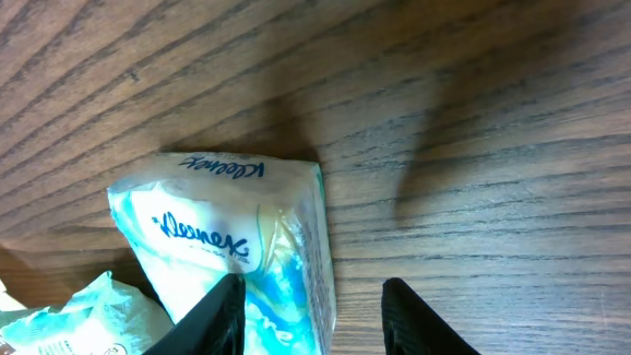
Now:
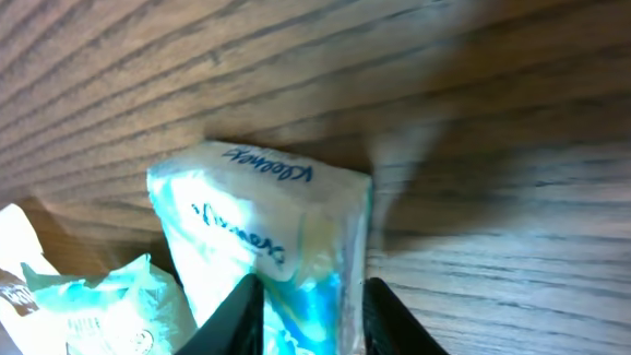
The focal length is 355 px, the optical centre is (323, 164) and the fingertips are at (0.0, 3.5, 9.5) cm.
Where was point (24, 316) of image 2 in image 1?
out of view
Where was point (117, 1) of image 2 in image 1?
[31, 35]
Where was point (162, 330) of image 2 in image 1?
[133, 341]
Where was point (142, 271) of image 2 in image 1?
[105, 288]
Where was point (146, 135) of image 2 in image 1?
[87, 158]
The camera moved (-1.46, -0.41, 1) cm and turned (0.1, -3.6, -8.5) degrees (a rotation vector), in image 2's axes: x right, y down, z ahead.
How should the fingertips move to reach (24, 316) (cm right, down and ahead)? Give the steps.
Match in image 1: out of view, so can't triangulate
Depth by eye ≈ 23.7 cm
Right of the camera ≈ -20.2 cm
Down from the camera ≈ 10.3 cm
Offset = (right, down, depth) − fingertips = (-20.2, 10.3, 23.7) − (0.0, 3.5, 9.5) = (-20.2, 6.8, 14.2) cm
Between the fingers? no
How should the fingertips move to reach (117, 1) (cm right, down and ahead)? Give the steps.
Match in image 1: (31, 35)
Lens distortion: small
Corrected for the turn = (31, 35) rotated by (-0.1, 3.6, 8.5) degrees = (87, 3)
Parallax in x = 87 − 117 = -30 px
Pixels from centre = 87 − 323 = -236 px
Depth = (focal length × move right − pixels from centre × move ahead) ÷ parallax = (355 × (-1.46) − (-236) × 1) ÷ (-30) = (-518.3 − (-236)) ÷ (-30) = -282.3 ÷ (-30) = 9.4 cm
Right of the camera = (x − centre x) × depth ÷ focal length = (117 − 323) × 9.4 ÷ 355 = -5.5 cm
Down from the camera = (y − centre y) × depth ÷ focal length = (1 − 164) × 9.4 ÷ 355 = -4.3 cm
Offset = (right, down, depth) − fingertips = (-5.5, -4.3, 9.4) − (0.0, 3.5, 9.5) = (-5.5, -7.8, -0.1) cm
Between the fingers? no
